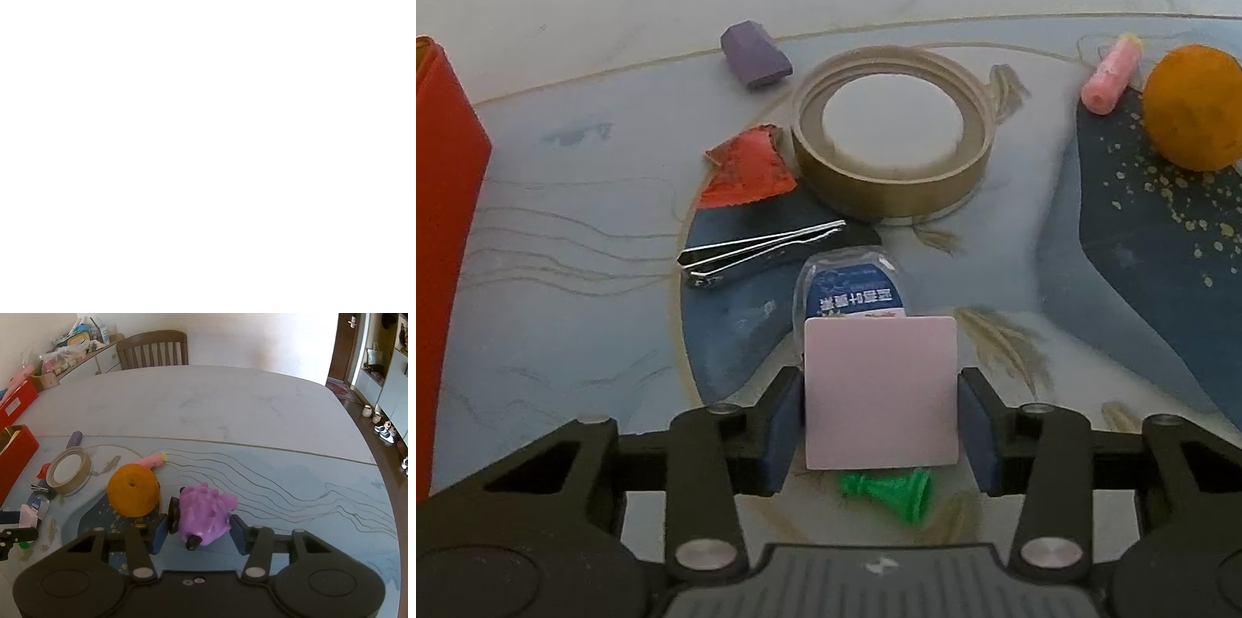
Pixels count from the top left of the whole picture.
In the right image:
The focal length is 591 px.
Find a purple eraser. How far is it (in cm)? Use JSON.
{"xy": [755, 56], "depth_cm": 24.7}
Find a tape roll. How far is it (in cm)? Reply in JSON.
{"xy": [894, 135], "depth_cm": 21.1}
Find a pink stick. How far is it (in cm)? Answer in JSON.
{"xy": [1111, 82], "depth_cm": 24.9}
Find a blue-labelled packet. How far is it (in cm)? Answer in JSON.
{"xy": [855, 296], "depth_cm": 17.3}
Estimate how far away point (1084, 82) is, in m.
0.266
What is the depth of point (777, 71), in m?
0.246
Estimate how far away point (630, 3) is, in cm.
29.6
